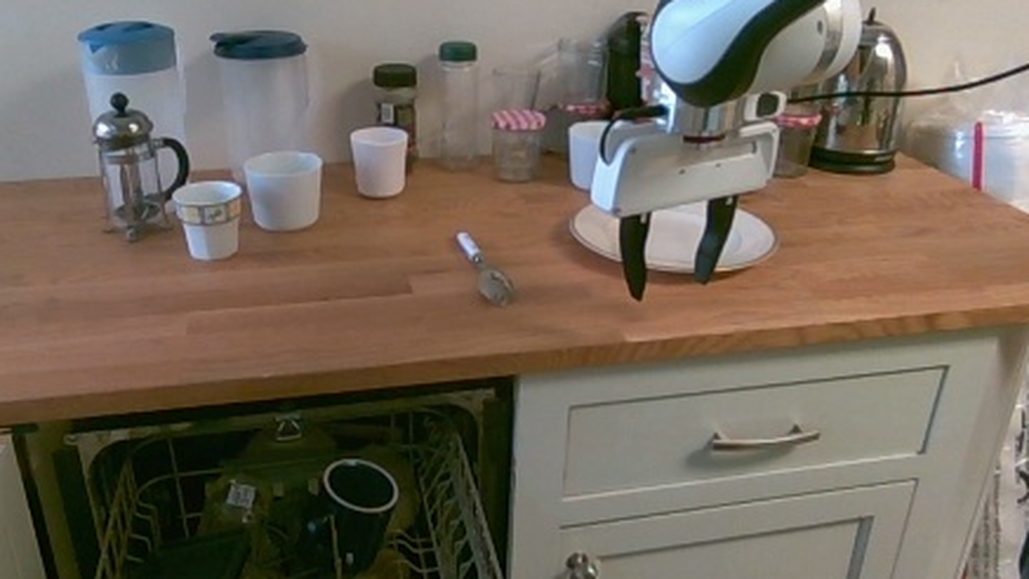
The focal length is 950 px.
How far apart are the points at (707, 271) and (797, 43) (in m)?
0.300
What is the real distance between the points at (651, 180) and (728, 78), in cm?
17.8
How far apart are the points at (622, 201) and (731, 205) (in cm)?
14.4
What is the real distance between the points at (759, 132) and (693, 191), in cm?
8.3
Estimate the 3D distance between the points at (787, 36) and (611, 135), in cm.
17.9
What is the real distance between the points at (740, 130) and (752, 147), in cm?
4.1
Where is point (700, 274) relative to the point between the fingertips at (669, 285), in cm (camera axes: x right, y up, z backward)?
3.5, 1.2, -1.6
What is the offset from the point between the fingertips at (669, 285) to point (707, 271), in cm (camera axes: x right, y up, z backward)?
4.0, 1.4, -0.6
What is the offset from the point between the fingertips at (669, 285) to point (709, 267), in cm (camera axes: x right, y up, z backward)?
4.1, 1.9, -0.2
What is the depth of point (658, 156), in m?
0.855
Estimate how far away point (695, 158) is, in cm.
87.7
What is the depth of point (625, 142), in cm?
83.3
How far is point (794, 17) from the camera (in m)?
0.649
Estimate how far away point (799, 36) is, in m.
0.708
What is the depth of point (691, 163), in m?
0.877
